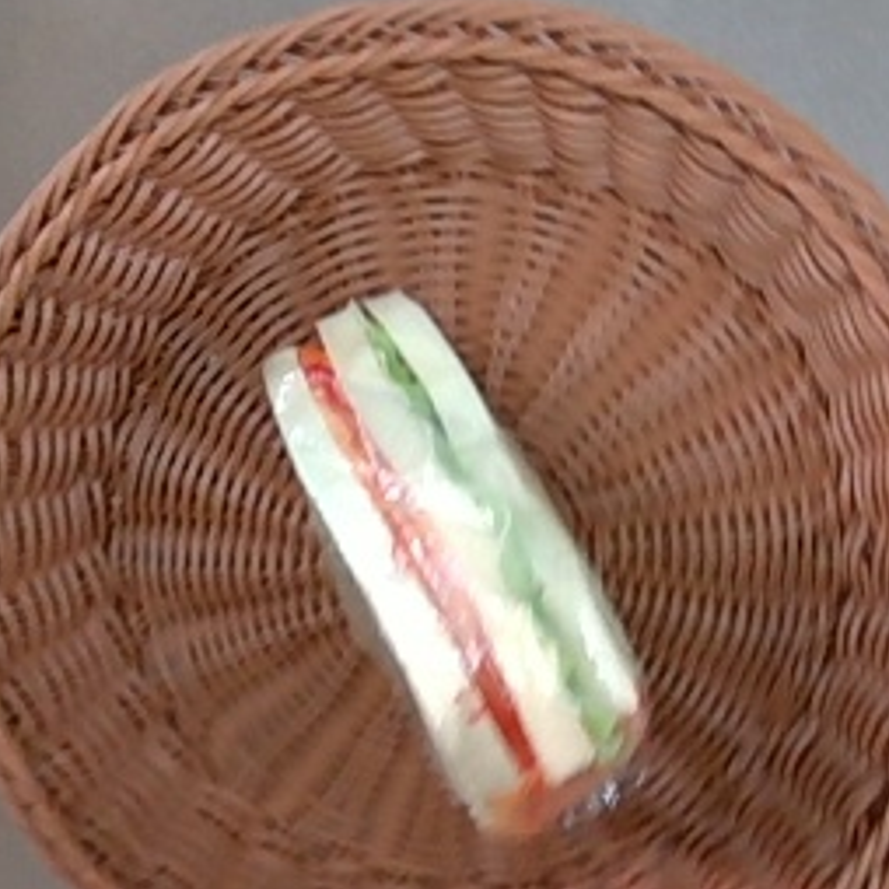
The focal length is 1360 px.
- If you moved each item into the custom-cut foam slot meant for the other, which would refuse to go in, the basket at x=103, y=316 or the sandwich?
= the basket
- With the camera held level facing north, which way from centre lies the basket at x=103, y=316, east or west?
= west
